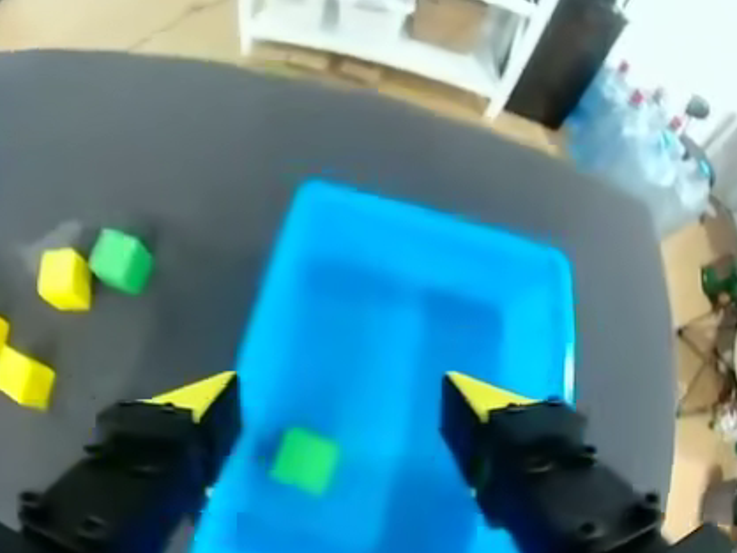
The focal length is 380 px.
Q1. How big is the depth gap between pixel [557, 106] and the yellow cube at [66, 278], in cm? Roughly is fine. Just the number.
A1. 118

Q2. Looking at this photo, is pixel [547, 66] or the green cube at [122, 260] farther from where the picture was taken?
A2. pixel [547, 66]

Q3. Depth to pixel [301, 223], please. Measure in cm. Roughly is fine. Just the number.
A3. 19

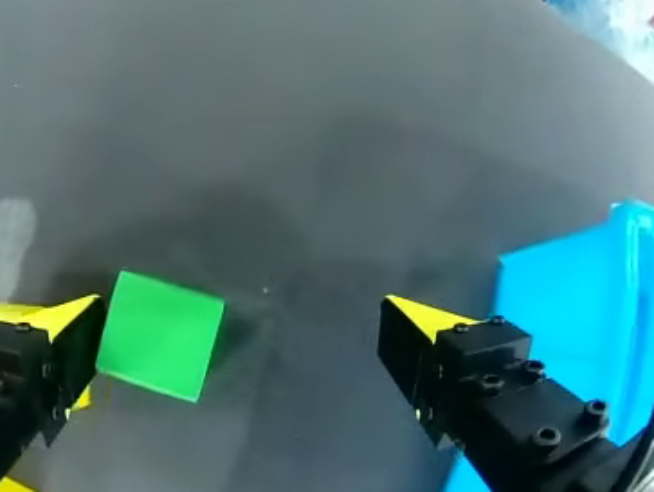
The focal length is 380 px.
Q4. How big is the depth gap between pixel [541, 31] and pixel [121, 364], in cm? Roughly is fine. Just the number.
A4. 10

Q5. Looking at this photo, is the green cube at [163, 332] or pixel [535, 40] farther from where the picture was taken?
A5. pixel [535, 40]

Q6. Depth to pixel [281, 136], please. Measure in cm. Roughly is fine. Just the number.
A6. 13

